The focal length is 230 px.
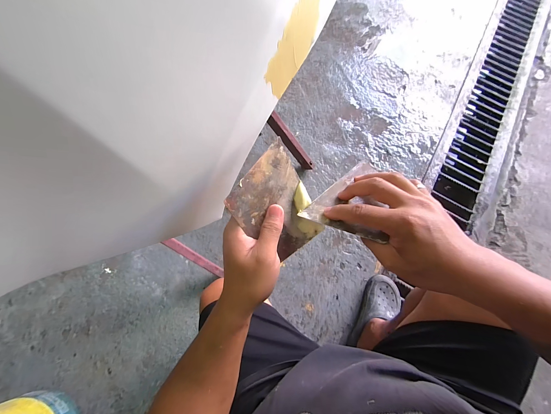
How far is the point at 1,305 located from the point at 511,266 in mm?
1371

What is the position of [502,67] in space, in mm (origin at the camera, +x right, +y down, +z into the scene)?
(1228, -753, 1261)

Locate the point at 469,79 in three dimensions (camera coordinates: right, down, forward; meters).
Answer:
(0.994, -0.650, 1.196)

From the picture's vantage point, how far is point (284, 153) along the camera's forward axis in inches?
10.93

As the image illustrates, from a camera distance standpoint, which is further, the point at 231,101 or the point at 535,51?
the point at 535,51

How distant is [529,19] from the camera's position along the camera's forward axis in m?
1.428

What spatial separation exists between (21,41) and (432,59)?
161.6 cm

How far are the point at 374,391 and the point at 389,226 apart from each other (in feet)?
0.808

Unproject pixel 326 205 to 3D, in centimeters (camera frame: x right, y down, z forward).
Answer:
(6.6, -0.2, 30.2)

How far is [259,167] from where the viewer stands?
0.262 meters

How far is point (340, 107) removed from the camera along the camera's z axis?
3.571 ft

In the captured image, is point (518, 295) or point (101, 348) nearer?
point (518, 295)

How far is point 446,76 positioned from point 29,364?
2.102m

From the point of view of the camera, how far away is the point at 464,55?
1.241 m

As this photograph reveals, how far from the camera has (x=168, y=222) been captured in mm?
275

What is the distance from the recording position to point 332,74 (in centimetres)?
115.9

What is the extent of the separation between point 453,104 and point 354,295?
40.73 inches

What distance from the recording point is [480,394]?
0.376 metres

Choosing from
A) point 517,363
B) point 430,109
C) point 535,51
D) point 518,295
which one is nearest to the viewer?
point 518,295

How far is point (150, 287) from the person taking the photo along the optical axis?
2.720 feet

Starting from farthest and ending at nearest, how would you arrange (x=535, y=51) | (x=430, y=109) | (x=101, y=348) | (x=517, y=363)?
(x=535, y=51) → (x=430, y=109) → (x=101, y=348) → (x=517, y=363)

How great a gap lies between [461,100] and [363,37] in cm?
59.5

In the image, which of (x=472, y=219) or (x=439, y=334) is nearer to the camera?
(x=439, y=334)
